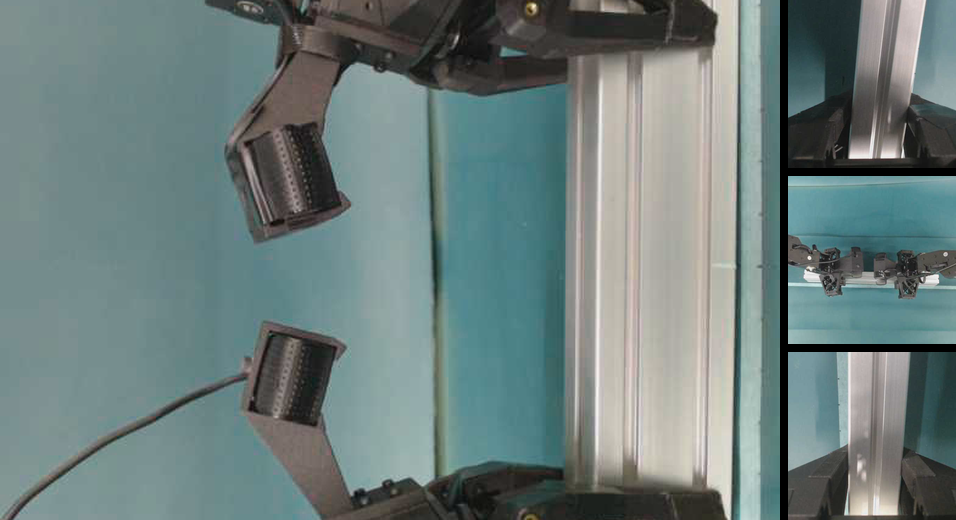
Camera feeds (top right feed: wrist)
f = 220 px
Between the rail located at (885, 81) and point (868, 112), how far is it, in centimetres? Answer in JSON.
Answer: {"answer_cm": 1.8}
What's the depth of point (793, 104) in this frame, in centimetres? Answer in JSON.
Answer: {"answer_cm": 17.4}
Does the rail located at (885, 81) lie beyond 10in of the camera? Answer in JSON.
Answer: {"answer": false}
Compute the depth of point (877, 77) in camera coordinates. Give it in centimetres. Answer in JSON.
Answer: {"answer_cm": 11.1}
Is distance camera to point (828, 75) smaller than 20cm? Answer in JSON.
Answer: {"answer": true}
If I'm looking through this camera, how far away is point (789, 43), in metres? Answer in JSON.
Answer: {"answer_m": 0.161}
